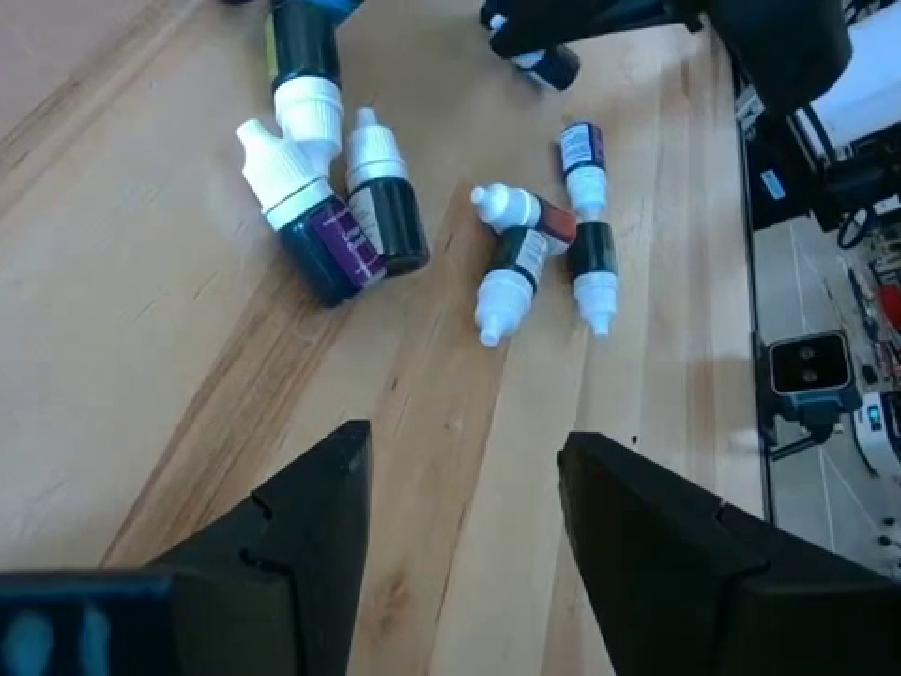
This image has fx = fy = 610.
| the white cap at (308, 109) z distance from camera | 125 mm |
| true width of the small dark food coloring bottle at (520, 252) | 13 mm |
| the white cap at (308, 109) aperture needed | 12 mm |
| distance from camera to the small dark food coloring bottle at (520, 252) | 164 mm |
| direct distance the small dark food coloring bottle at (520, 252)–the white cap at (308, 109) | 68 mm |
